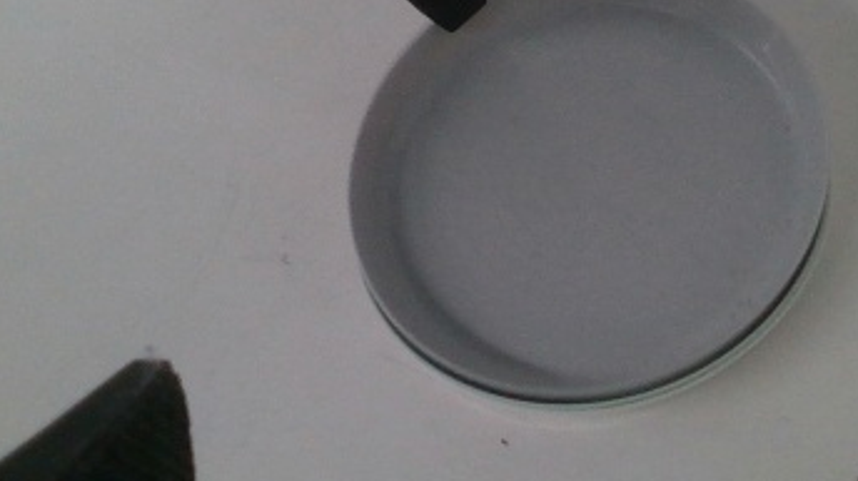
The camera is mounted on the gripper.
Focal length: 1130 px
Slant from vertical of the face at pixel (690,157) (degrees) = 88 deg
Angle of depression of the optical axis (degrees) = 55 deg
